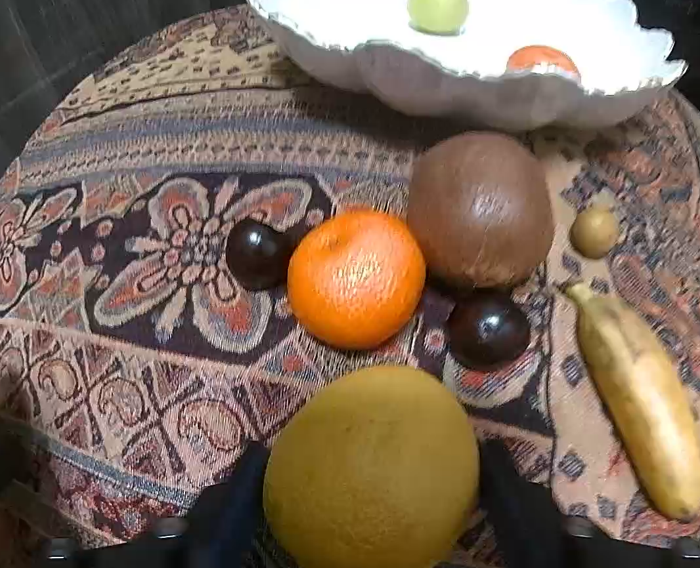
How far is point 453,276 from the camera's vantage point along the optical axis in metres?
0.135

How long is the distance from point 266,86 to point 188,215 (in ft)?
0.386

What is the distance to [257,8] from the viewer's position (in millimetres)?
189

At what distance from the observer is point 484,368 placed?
0.442ft

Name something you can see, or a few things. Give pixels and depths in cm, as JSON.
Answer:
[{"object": "lemon", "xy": [371, 476], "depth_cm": 7.7}, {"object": "white bowl", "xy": [499, 92], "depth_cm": 15.0}]

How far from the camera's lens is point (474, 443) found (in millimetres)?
91

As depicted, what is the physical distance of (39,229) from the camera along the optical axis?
7.64 inches

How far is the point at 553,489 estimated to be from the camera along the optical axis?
112mm

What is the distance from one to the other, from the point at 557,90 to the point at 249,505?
18.3cm

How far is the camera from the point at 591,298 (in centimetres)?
13.9

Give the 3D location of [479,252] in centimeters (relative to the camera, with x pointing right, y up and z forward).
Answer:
(4.2, 1.1, 12.8)

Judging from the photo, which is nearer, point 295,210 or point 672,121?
point 295,210

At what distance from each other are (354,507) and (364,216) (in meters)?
0.090

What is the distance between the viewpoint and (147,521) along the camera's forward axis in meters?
0.113

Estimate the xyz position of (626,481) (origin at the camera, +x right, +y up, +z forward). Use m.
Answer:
(0.102, -0.069, 0.110)

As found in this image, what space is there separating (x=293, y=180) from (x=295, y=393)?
0.107 metres

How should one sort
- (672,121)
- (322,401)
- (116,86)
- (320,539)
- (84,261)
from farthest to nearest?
(116,86)
(672,121)
(84,261)
(322,401)
(320,539)

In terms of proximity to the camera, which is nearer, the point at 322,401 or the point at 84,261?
the point at 322,401
